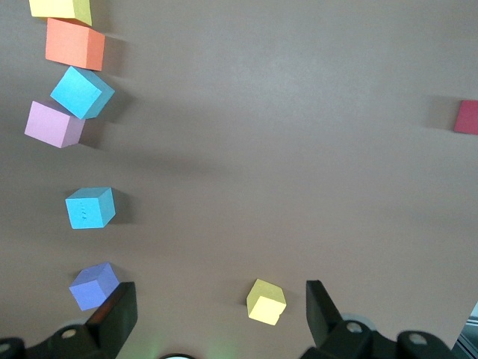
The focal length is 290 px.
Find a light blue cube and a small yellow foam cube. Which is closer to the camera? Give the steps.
Light blue cube: pixel (90, 206), depth: about 51.6 cm
Small yellow foam cube: pixel (266, 301), depth: about 59.5 cm
Comparison: 51.6 < 59.5
Closer to the camera: light blue cube
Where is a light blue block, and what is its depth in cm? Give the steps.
Pixel: (82, 93)
Endpoints: (68, 110), (96, 75)
Span in pixels = sqrt((96 - 68)^2 + (110 - 75)^2) = 45 px
Actual span: about 7.6 cm
Depth = focal length * actual span / span in pixels = 290 * 7.6 / 45 = 49.0 cm
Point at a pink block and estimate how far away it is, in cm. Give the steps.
Pixel: (52, 125)
Endpoints: (47, 143), (61, 106)
Span in pixels = sqrt((61 - 47)^2 + (143 - 106)^2) = 40 px
Actual span: about 6.5 cm
Depth = focal length * actual span / span in pixels = 290 * 6.5 / 40 = 47.1 cm
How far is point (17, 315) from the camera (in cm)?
64.5
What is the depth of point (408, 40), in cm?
51.5
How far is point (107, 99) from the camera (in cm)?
51.5
